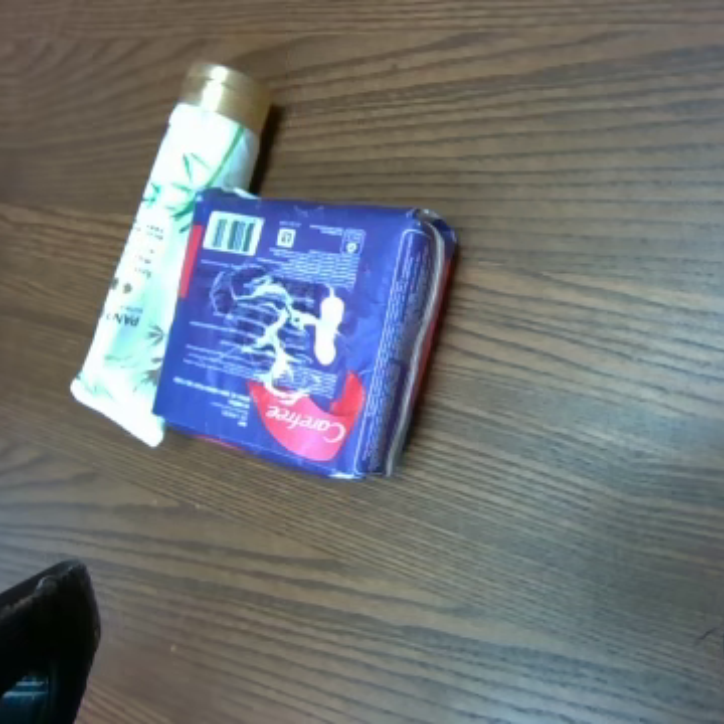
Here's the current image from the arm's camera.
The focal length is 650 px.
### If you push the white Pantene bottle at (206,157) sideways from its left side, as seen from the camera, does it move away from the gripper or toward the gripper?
Toward the gripper

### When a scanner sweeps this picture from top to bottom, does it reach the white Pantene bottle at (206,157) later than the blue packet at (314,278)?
No

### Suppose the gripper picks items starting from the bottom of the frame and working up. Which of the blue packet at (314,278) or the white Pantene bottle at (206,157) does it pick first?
The blue packet

